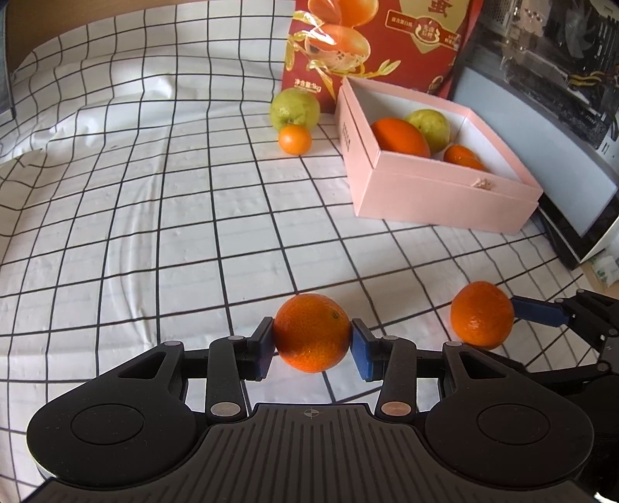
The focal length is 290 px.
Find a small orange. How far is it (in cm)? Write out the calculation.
Position in the image: (295, 140)
Edge pixels: (278, 140), (312, 140)
Apparent size = 312 − 278 = 34 px
Real size ≈ 3.4 cm
Depth = focal length × real size ÷ apparent size = 290 × 3.4 ÷ 34 = 29.0 cm
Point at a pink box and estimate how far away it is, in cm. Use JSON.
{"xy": [445, 194], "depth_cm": 22.3}
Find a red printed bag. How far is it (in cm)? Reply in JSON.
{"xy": [371, 43], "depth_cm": 28.6}
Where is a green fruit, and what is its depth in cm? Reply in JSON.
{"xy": [431, 128], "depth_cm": 29.9}
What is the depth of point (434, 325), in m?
0.188
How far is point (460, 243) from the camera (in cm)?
24.5
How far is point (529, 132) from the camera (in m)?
0.272
